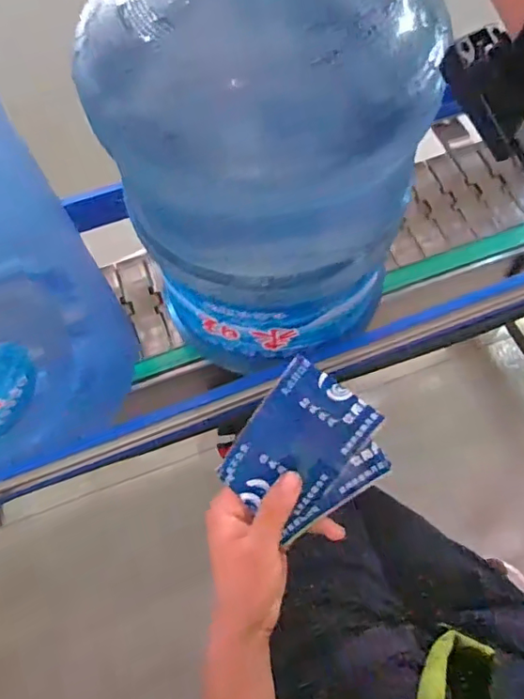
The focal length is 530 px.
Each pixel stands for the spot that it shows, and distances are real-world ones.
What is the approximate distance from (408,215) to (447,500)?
3.430ft

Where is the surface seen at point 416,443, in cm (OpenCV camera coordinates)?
(45.0, 27.5, 154.8)

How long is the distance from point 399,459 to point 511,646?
1050mm

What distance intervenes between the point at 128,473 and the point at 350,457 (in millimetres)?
1298

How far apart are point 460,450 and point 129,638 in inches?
41.56

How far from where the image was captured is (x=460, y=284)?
27.64 inches

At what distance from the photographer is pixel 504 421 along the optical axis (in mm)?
1418

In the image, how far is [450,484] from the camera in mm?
1521

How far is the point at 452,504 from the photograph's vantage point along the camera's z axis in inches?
59.94

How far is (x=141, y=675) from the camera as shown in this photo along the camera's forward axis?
1.44 m

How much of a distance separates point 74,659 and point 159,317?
46.16 inches

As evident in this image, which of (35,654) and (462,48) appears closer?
(462,48)

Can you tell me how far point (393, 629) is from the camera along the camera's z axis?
0.57 metres

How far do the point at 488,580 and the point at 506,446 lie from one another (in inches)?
36.40

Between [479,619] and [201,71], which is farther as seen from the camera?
[479,619]

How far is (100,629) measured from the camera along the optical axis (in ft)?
4.76

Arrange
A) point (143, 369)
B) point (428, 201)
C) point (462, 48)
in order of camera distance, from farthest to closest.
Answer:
point (428, 201) → point (143, 369) → point (462, 48)

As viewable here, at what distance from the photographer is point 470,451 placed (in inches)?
58.34

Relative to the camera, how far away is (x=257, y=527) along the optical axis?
35.9 centimetres

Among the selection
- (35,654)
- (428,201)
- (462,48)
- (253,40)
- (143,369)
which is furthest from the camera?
(35,654)

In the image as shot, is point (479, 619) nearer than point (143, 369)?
Yes

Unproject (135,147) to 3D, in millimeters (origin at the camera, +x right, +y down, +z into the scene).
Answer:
(-91, -146, 385)

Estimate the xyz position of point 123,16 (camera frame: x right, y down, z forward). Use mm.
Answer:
(-87, -209, 333)
